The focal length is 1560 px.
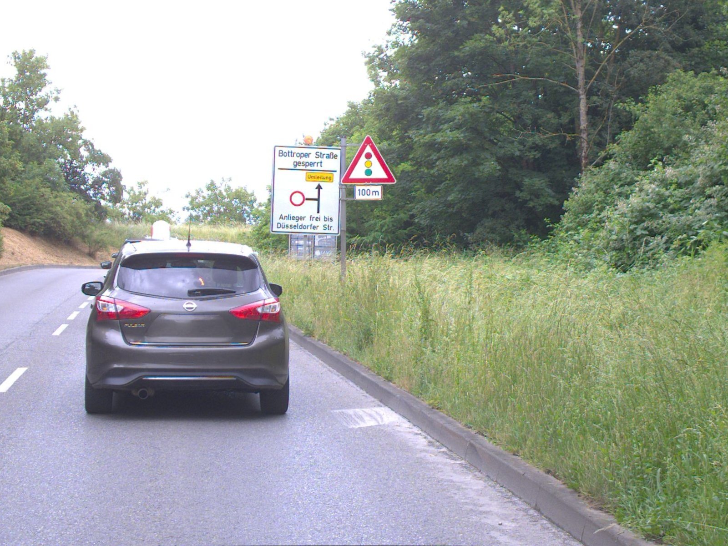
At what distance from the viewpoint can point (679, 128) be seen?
30.4 metres

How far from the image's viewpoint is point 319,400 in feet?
49.7

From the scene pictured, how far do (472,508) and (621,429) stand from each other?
997 millimetres

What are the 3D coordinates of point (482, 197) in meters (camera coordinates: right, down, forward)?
(3.22, -2.05, 42.61)

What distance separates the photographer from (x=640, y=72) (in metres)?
43.3

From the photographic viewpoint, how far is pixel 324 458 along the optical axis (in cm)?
1115

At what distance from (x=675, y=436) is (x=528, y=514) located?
1.22m

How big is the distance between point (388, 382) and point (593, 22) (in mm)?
26875

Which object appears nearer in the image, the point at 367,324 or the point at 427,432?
the point at 427,432

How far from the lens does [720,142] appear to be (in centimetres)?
3049

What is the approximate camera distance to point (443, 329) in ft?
47.4

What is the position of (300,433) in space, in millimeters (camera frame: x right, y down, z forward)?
(-506, 1278, 12509)

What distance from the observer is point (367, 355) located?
18.0 metres

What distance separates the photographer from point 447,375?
1357 centimetres

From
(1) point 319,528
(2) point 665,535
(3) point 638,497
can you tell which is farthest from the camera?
(1) point 319,528

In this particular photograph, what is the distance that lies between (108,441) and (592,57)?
3078 cm

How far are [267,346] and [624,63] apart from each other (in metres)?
34.4

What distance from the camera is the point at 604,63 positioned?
45849mm

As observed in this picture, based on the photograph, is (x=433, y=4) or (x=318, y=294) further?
(x=433, y=4)

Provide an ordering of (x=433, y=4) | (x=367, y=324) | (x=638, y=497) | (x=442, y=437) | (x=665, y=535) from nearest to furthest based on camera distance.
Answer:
(x=665, y=535) < (x=638, y=497) < (x=442, y=437) < (x=367, y=324) < (x=433, y=4)

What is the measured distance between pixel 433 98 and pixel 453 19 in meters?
2.62

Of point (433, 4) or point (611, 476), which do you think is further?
point (433, 4)

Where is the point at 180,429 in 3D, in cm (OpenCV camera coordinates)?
(-150, 127, 1268)
